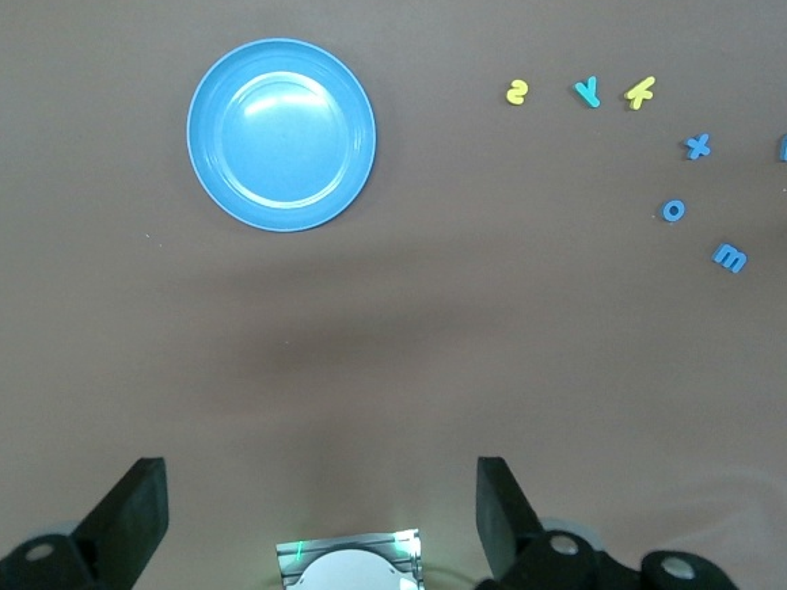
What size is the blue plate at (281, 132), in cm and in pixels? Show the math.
Physical span ≈ 19.8 cm
Edges: (281, 40), (281, 231)
Span in the image = 231 - 40 = 191 px
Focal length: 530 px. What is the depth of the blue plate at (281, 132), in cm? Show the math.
Depth = focal length · physical span / span in the image = 530 · 19.8 / 191 = 54.9 cm
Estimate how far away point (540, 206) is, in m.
0.60
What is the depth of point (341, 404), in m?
0.66
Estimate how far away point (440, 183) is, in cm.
59.4
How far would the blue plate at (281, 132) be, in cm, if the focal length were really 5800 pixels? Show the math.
Depth = focal length · physical span / span in the image = 5800 · 19.8 / 191 = 601.3 cm
